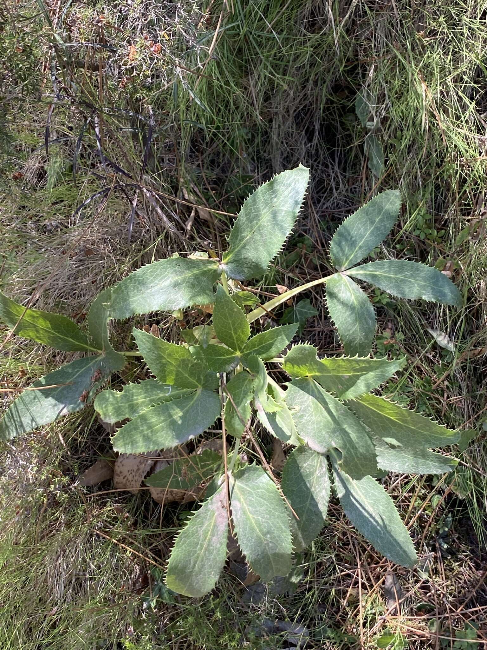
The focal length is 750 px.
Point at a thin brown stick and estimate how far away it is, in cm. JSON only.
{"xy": [225, 454], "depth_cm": 68.3}
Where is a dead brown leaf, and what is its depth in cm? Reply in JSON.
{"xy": [132, 470], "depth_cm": 82.4}
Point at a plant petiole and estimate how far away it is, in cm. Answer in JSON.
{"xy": [284, 298], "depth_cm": 75.3}
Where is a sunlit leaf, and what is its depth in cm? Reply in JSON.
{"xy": [341, 370], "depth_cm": 64.2}
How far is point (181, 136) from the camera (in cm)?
81.8
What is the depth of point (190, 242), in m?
0.830
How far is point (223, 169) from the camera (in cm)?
85.4
